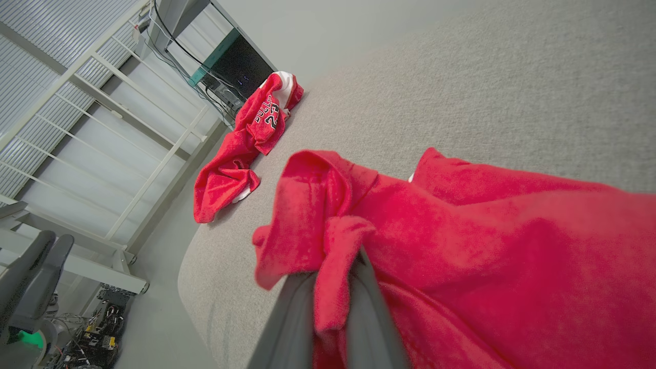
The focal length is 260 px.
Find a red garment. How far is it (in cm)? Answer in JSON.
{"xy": [226, 176], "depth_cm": 38.0}
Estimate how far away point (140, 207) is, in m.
2.563
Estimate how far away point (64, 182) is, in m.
2.179
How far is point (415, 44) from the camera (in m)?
0.318
